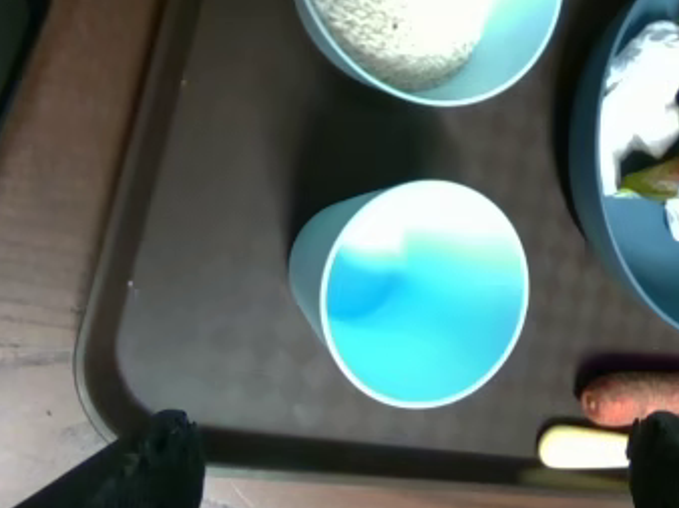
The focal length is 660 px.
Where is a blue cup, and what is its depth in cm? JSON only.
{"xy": [404, 266], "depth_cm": 29.6}
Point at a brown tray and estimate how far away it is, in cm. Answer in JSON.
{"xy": [268, 139], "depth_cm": 27.6}
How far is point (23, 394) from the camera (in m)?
0.243
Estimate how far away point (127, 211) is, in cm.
25.4
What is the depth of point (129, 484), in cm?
7.2
